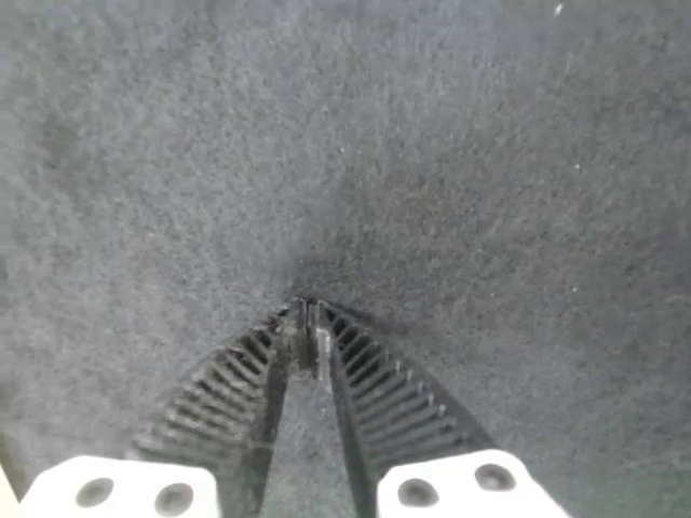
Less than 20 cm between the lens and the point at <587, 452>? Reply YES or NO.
YES
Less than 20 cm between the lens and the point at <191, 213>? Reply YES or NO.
YES
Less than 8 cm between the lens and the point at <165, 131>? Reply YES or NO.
NO
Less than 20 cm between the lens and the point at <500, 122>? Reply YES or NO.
YES
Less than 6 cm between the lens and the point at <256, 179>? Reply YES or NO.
NO
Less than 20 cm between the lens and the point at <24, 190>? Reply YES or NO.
YES
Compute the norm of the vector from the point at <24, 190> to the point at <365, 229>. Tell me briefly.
roughly 7.8 cm
